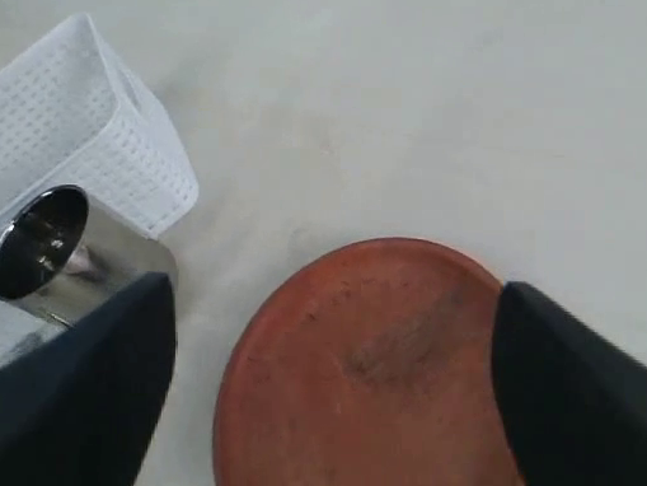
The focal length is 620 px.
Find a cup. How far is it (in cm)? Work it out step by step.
Position in the image: (84, 260)
Edge pixels: (46, 319), (118, 216)
Size in pixels = √((118 − 46)² + (319 − 216)²) = 126 px
True size ≈ 6.7 cm
Distance from the camera = focal length × true size ÷ size in pixels = 620 × 6.7 ÷ 126 = 33.0 cm
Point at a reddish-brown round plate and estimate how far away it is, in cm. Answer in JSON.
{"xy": [359, 389], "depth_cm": 27.7}
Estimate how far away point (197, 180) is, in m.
0.426
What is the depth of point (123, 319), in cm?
9.5
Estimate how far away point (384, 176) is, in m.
0.349
